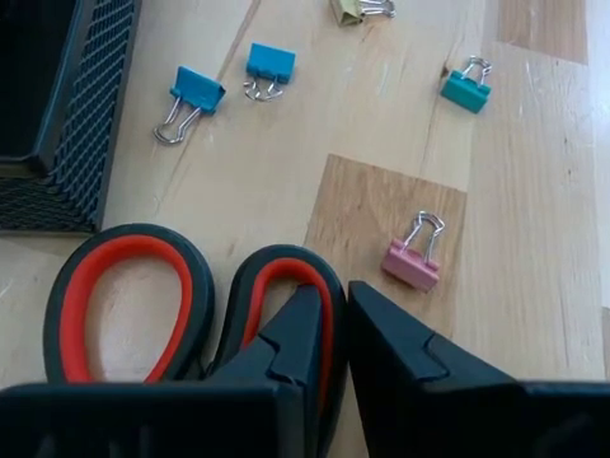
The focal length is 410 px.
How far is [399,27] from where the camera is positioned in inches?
4.97

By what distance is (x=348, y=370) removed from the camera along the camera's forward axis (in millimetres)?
96

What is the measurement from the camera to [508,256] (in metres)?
0.103

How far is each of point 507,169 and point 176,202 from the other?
0.087 metres

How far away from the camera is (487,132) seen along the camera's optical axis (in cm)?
11.5

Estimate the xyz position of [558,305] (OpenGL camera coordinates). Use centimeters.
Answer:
(6.1, -1.9, -10.0)

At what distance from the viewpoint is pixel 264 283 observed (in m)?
0.092

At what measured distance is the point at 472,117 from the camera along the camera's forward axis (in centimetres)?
11.7

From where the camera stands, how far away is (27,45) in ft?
0.371

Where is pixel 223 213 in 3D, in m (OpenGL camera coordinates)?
(-0.020, 0.004, -0.099)

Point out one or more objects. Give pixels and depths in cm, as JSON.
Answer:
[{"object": "red-and-black-handled scissors", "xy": [130, 299], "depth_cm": 9.2}]

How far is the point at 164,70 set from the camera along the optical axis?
114mm

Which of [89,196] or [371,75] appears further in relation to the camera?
[371,75]

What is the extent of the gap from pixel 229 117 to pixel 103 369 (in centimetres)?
6.8

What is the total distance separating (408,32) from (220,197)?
0.078 meters

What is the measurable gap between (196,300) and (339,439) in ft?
0.139
